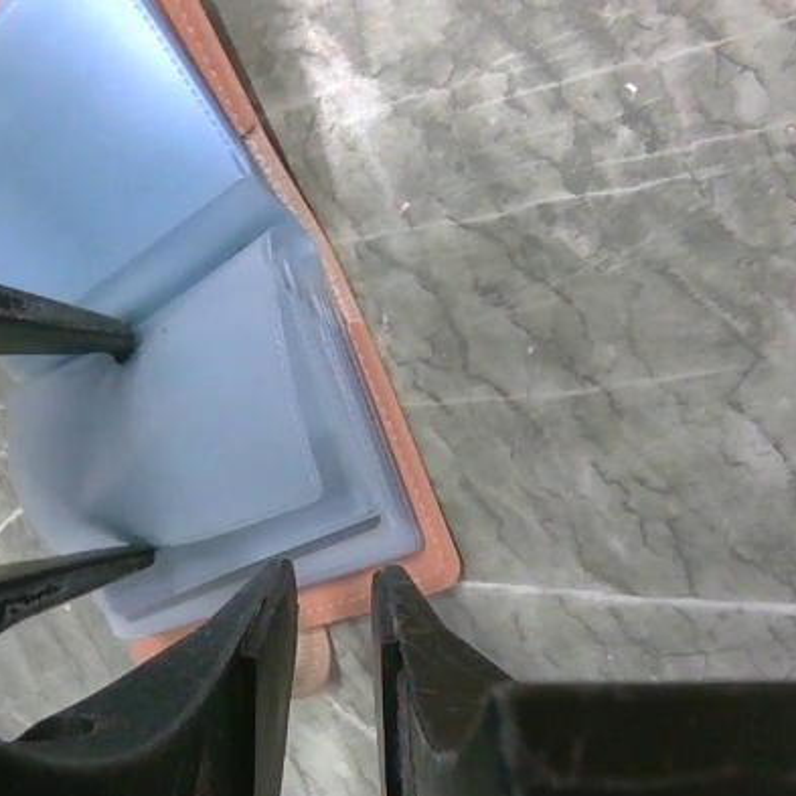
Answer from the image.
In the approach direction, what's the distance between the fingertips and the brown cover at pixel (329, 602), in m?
0.014 m
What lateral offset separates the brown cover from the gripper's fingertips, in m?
left: 0.005 m
